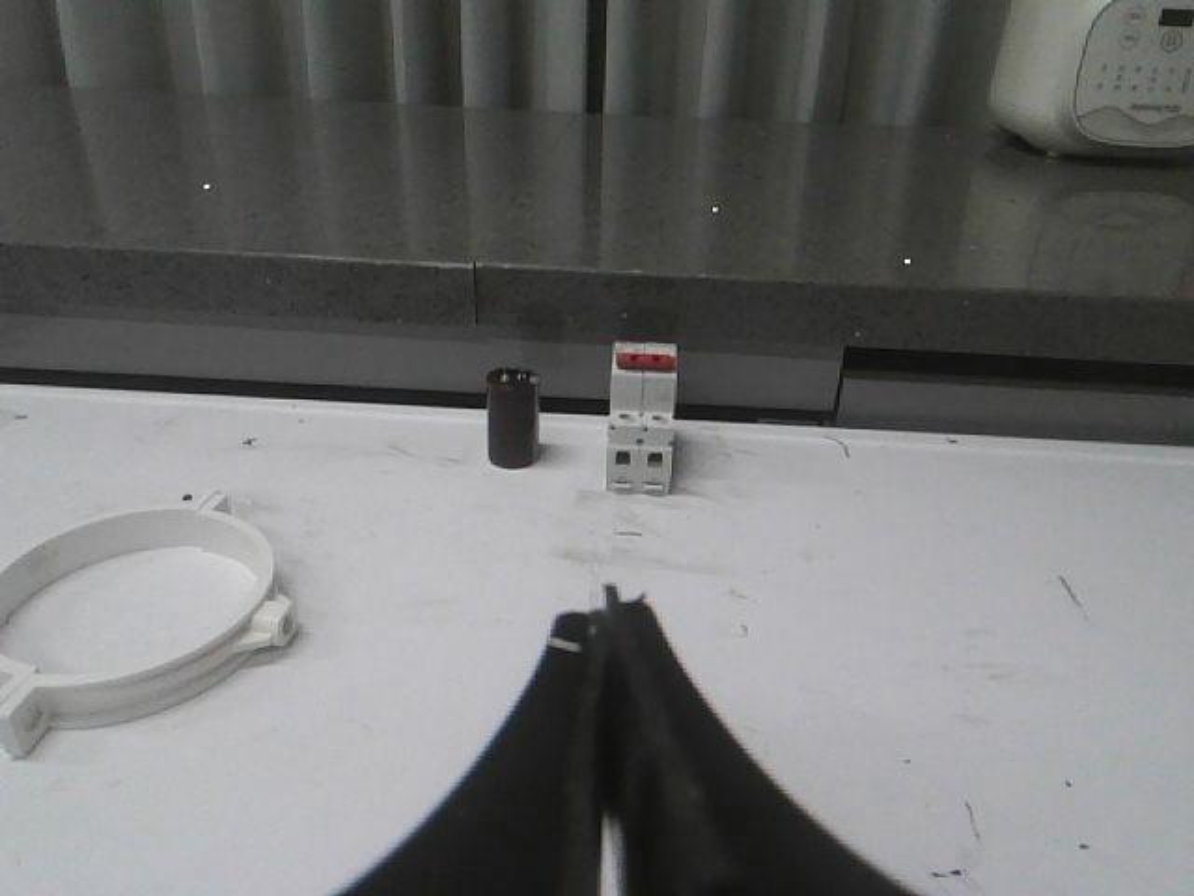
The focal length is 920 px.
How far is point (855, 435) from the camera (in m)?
0.570
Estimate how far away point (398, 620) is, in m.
0.405
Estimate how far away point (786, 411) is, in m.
0.589
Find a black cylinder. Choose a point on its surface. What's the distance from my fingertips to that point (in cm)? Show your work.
Where the fingertips would meet: at (614, 678), depth ≈ 11.7 cm
Black cylinder: at (510, 415), depth ≈ 50.8 cm
Forward = object depth - fingertip depth = 50.8 - 11.7 = 39.1 cm
Right of the fingertips ≈ -4.8 cm
Down from the fingertips ≈ -3.8 cm
Total distance = √(forward² + right² + down²) = √(39.1² + (-4.8)² + (-3.8)²) = 39.6 cm
